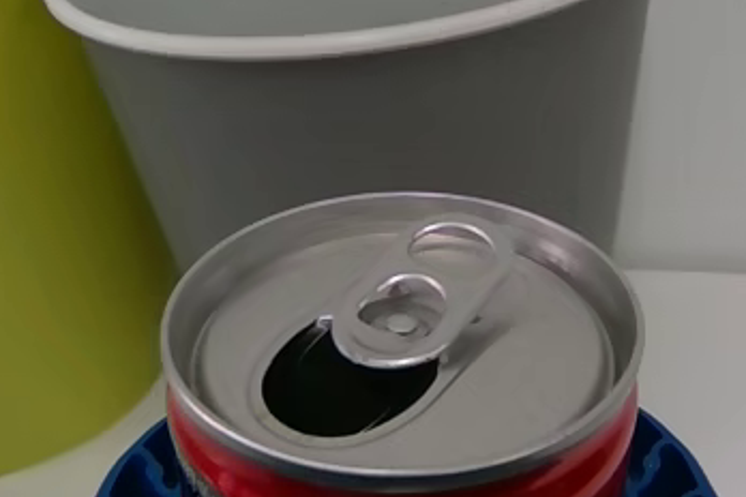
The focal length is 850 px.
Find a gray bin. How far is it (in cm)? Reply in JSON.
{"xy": [376, 50], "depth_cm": 20.8}
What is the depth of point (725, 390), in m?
0.389
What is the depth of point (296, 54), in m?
0.210
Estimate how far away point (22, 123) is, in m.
0.325
